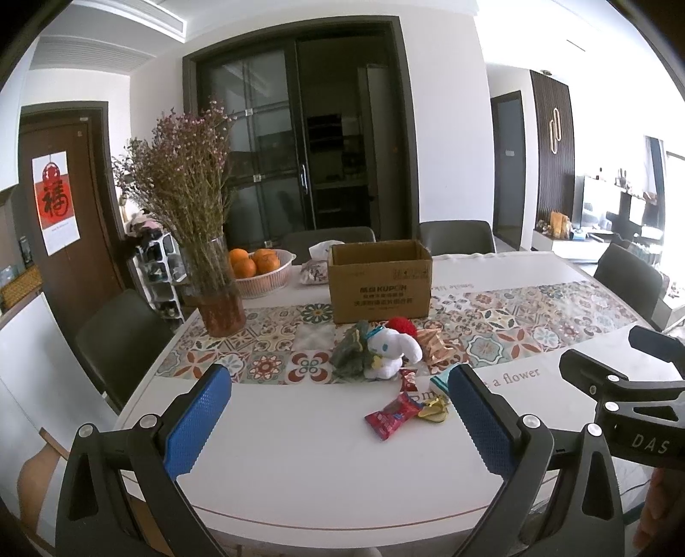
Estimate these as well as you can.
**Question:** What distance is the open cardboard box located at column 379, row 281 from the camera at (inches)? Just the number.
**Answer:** 22.7

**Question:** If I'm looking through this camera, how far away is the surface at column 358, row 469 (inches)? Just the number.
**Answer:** 12.3

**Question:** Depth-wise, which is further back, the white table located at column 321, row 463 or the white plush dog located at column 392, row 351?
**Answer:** white plush dog

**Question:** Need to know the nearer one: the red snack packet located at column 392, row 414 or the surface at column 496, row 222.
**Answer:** red snack packet located at column 392, row 414

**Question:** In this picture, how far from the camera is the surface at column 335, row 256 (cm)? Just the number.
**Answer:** 70.5

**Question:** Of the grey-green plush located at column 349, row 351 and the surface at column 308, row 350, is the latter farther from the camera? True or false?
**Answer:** True

